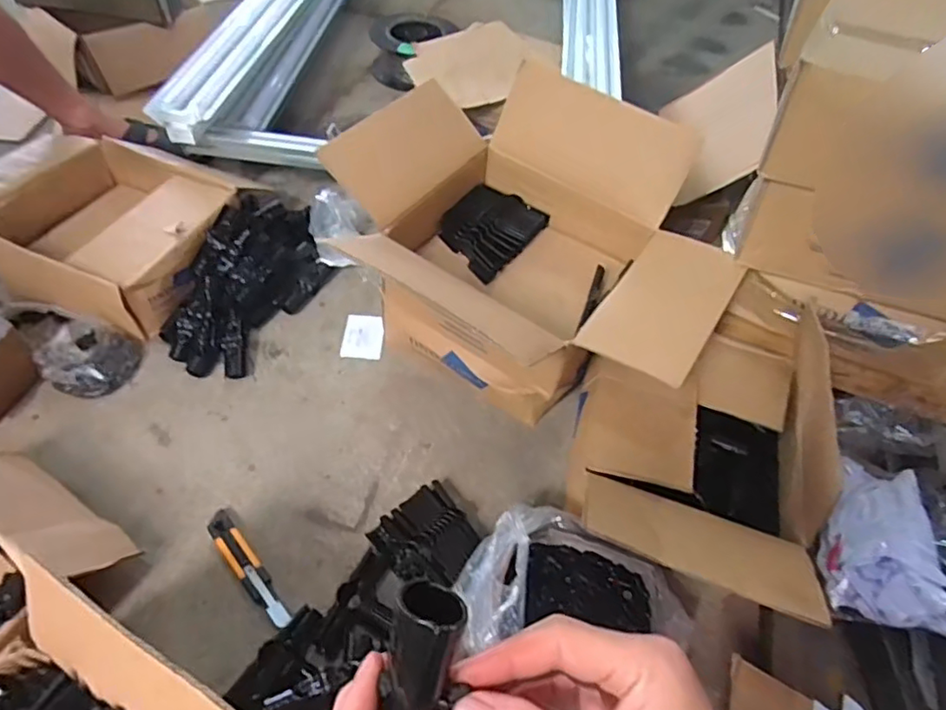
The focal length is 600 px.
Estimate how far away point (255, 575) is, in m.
0.784
